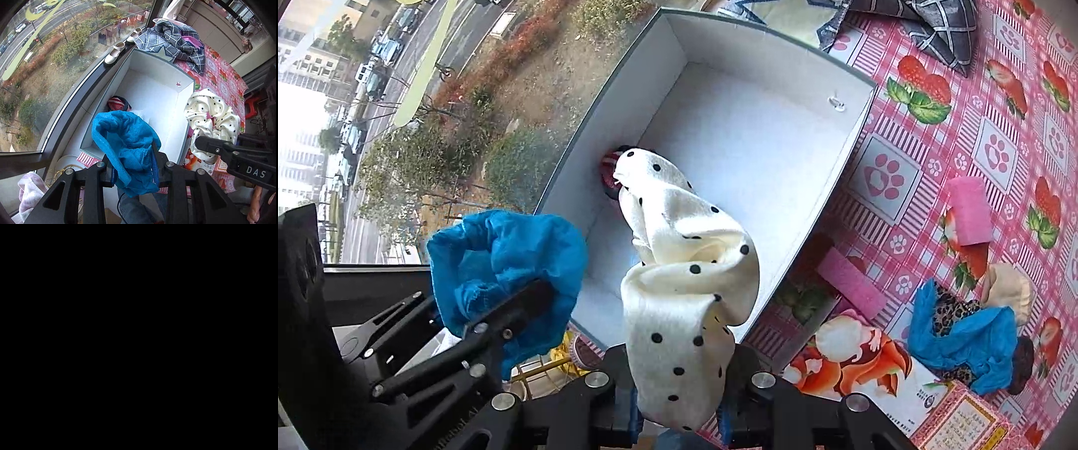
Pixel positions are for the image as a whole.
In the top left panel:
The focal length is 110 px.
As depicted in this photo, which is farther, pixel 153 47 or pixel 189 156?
pixel 153 47

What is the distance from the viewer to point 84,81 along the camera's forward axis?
26.49 inches

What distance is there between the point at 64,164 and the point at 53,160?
4.30 inches

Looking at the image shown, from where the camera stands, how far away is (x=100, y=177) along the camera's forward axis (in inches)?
2.59

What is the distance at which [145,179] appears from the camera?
0.092 meters

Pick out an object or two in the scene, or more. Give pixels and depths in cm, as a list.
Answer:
- red striped cloth [116,104]: 25.1 cm
- blue cloth [125,141]: 10.0 cm
- white open box [161,96]: 33.3 cm

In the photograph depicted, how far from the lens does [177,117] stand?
11.54 inches

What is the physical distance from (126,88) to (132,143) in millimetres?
245

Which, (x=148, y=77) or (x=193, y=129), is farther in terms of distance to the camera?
(x=148, y=77)

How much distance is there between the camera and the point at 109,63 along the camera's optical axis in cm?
68.2

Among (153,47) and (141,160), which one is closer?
(141,160)

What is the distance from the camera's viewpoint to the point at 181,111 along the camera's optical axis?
0.927 feet

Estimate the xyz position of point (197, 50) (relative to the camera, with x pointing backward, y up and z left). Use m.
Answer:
(-0.340, 0.302, -0.277)

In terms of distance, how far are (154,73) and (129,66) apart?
3.42 inches

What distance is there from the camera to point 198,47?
34.2cm

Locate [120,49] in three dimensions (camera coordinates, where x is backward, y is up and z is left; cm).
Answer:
(-66.9, 51.1, 11.1)

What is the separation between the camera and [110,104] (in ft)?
0.814
